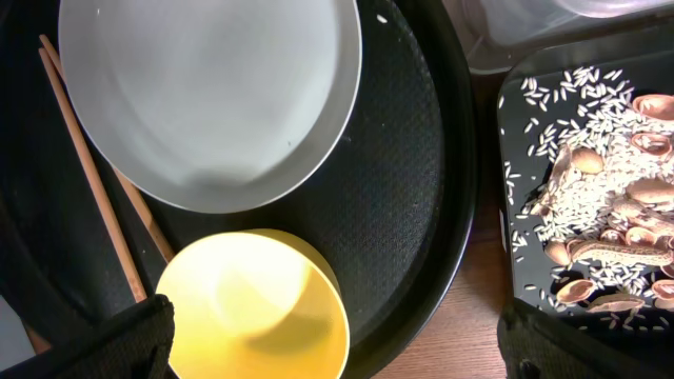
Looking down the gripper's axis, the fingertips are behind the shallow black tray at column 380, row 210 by 12 centimetres.
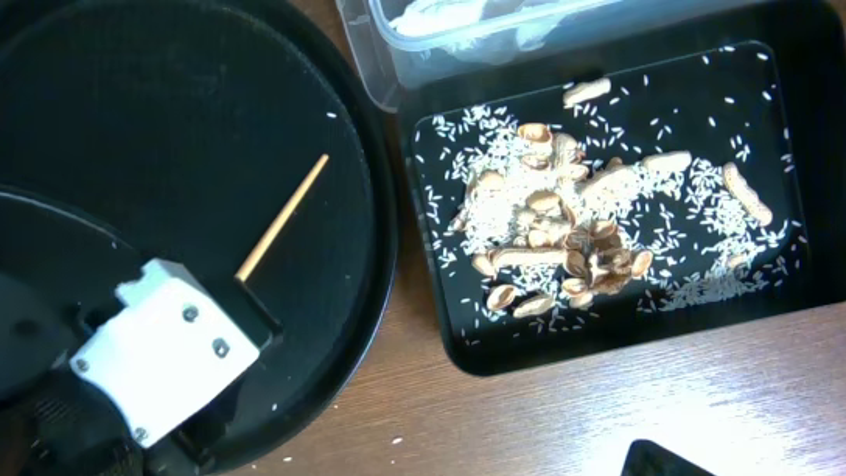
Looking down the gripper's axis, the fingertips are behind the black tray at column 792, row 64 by 29 centimetres.
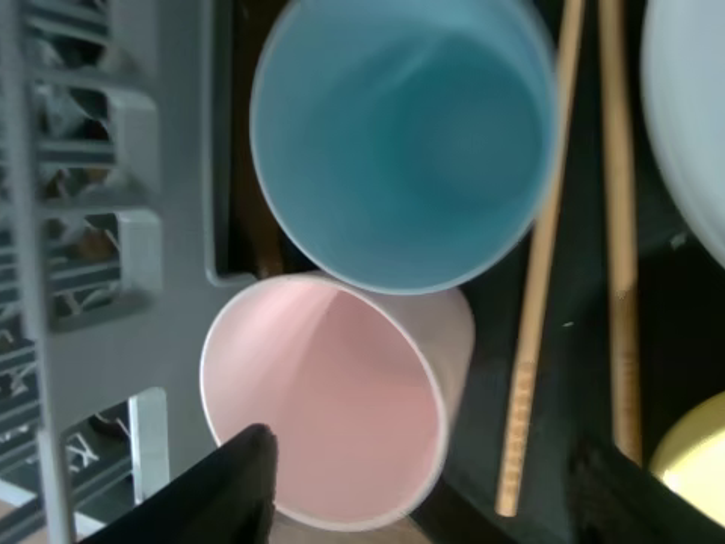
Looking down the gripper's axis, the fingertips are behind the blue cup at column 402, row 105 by 11 centimetres.
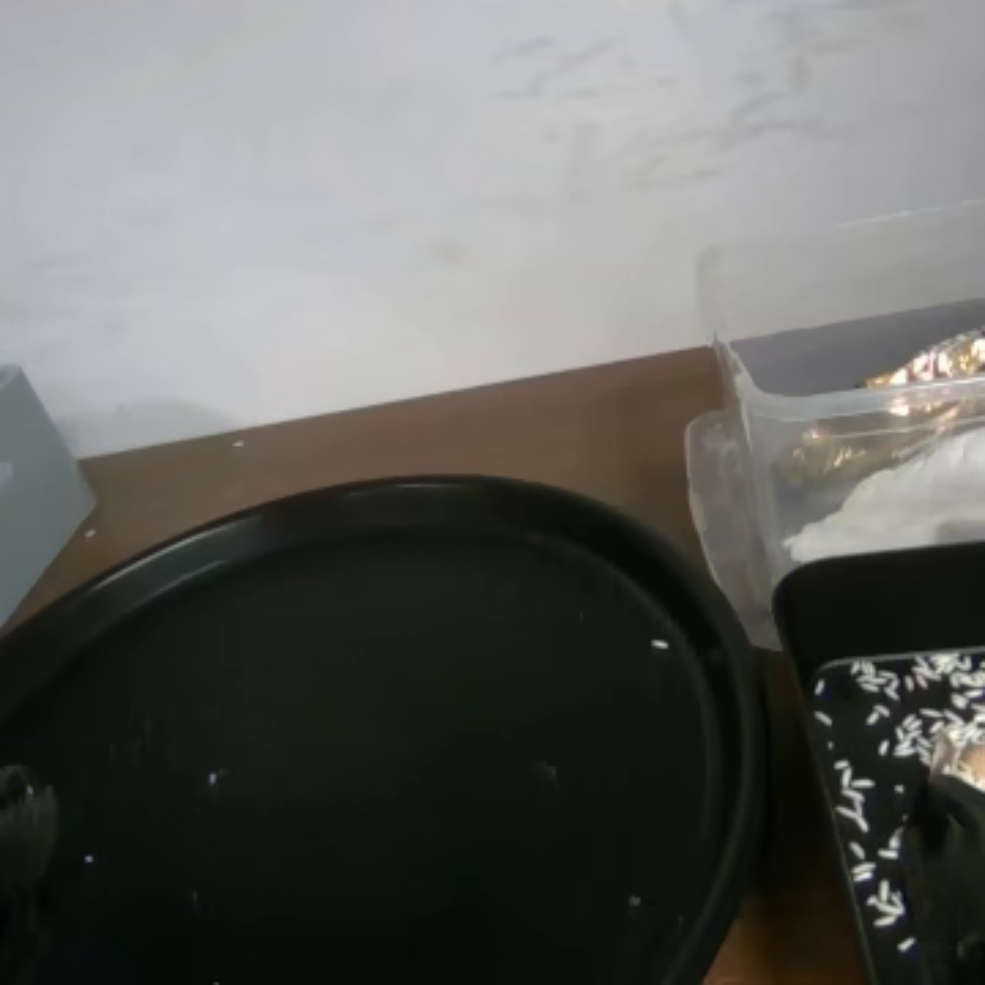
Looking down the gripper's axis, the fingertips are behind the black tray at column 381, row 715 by 21 centimetres.
